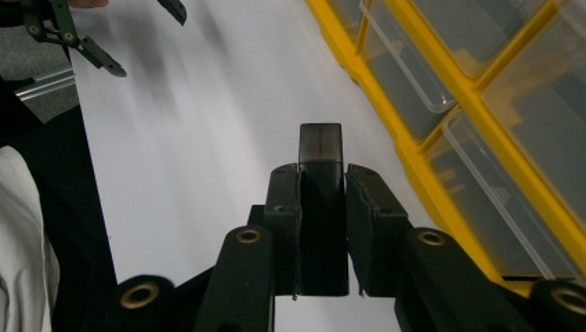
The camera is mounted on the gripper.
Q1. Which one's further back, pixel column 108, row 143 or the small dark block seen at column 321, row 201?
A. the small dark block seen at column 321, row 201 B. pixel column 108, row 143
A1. B. pixel column 108, row 143

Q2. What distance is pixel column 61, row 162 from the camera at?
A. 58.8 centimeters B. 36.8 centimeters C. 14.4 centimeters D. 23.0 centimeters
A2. B. 36.8 centimeters

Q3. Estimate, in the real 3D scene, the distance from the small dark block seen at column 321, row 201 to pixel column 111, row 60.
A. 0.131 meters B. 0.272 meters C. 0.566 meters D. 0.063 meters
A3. B. 0.272 meters

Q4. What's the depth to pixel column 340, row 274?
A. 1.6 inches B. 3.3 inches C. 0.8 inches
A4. B. 3.3 inches

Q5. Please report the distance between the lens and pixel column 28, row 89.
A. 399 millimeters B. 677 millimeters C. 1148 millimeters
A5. C. 1148 millimeters

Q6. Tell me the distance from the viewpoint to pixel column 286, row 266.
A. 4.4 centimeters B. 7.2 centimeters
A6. B. 7.2 centimeters

